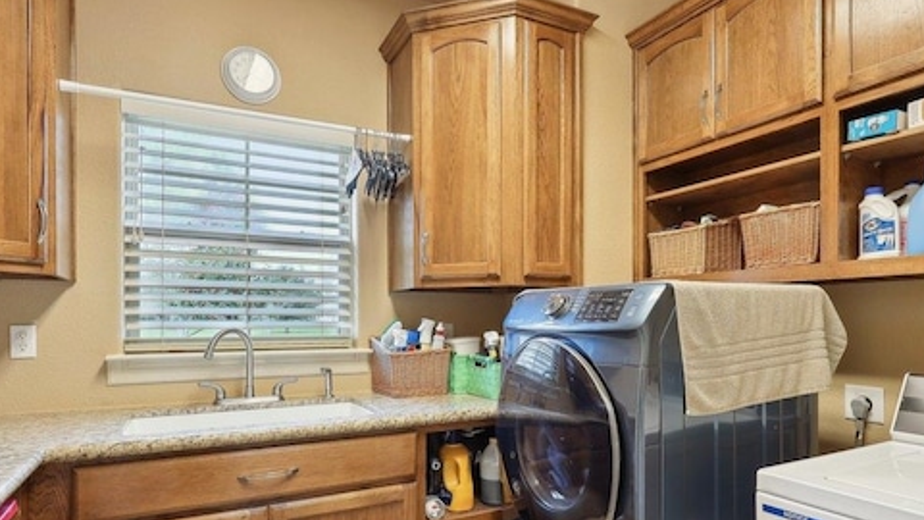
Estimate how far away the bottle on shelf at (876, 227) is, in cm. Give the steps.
Endpoints: (879, 186), (878, 258)
Actual size ≈ 20.9 cm
Apparent size = √((879 - 878)² + (258 - 186)²) = 72 px
Focal length ≈ 530 px
Depth = focal length · actual size / apparent size = 530 · 20.9 / 72 = 153.8 cm
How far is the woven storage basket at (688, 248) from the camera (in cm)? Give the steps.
Endpoints: (648, 254), (741, 242)
Actual size ≈ 35.6 cm
Apparent size = √((741 - 648)² + (254 - 242)²) = 94 px
Depth = focal length · actual size / apparent size = 530 · 35.6 / 94 = 200.7 cm
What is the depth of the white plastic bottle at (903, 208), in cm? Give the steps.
Endpoints: (917, 182), (901, 254)
Actual size ≈ 21.2 cm
Apparent size = √((917 - 901)² + (254 - 182)²) = 74 px
Depth = focal length · actual size / apparent size = 530 · 21.2 / 74 = 151.8 cm
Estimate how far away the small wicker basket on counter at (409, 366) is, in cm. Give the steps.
Endpoints: (369, 367), (449, 375)
Actual size ≈ 32.9 cm
Apparent size = √((449 - 369)² + (375 - 367)²) = 80 px
Depth = focal length · actual size / apparent size = 530 · 32.9 / 80 = 218.0 cm
